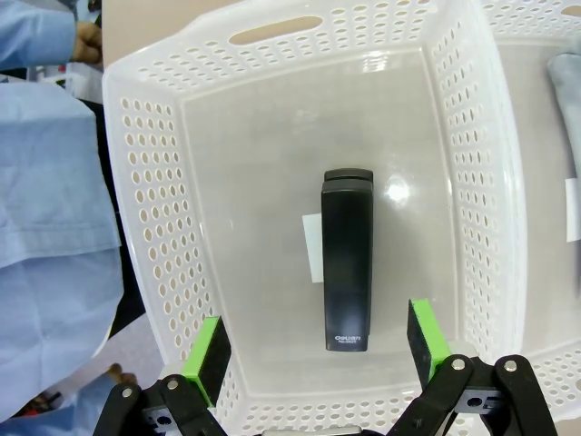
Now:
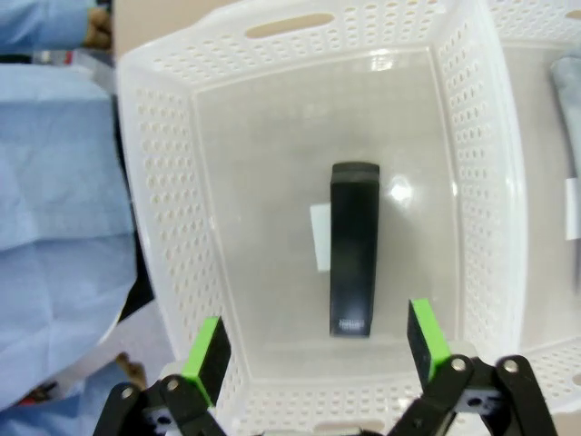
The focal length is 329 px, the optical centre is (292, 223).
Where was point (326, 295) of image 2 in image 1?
[322, 306]
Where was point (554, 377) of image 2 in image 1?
[557, 383]
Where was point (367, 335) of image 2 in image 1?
[364, 349]
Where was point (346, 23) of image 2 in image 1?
[335, 25]
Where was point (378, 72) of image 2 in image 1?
[369, 74]
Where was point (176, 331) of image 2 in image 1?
[168, 347]
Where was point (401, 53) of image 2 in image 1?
[393, 54]
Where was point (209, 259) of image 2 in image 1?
[200, 272]
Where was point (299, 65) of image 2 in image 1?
[288, 71]
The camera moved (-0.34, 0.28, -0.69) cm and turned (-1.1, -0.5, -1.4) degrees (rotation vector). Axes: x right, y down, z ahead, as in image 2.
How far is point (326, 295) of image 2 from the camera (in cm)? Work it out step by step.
Match in image 1: (322, 306)
Lens distortion: small
Without the rotation = (322, 306) rotated by (1.1, 0.5, 1.4) degrees = (323, 300)
Parallax in y = 300 - 295 = 5 px, too small to triangulate
Estimated depth ~ 24.8 cm
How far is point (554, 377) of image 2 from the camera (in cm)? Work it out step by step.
Match in image 1: (557, 383)
Lens distortion: too large to triangulate
Estimated depth ~ 18.4 cm
